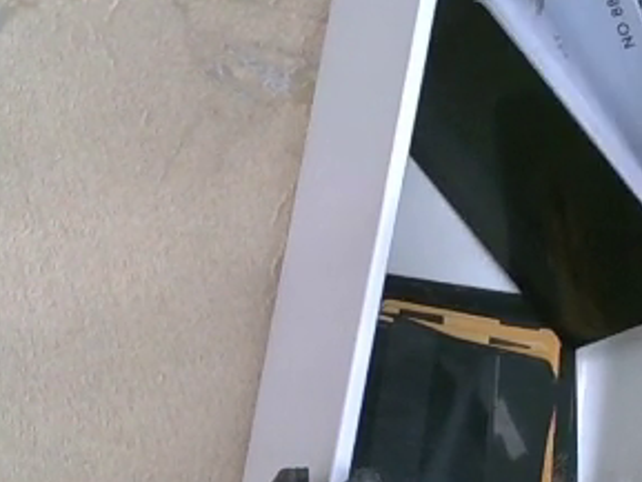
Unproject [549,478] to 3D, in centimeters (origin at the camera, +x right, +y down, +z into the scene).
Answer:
(6.2, 6.4, 22.5)

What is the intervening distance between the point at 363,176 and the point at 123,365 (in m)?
0.08

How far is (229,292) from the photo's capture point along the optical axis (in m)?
0.22

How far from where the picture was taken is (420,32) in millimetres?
156

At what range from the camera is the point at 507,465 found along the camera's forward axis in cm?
21.1

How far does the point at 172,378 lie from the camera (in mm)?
208

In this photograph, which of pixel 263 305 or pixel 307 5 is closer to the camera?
pixel 263 305

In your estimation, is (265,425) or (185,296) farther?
(185,296)

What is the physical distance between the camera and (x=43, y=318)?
202 millimetres

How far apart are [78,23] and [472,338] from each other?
0.12m

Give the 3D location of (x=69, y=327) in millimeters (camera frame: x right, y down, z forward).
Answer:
(-58, 20, 203)

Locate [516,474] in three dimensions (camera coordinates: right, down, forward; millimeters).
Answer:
(50, 59, 212)

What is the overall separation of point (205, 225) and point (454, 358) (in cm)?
7.0

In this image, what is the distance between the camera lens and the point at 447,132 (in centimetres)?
21.7

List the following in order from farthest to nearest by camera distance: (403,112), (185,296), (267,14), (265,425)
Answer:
(267,14), (185,296), (265,425), (403,112)

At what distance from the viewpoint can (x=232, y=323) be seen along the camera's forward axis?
21.6 cm

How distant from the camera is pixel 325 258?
174 millimetres

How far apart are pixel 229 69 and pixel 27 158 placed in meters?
0.06

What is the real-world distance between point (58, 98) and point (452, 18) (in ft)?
0.31

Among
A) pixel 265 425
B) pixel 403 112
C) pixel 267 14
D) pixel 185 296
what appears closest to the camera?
pixel 403 112

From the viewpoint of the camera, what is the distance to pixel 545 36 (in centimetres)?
20.0

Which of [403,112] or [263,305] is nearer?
[403,112]
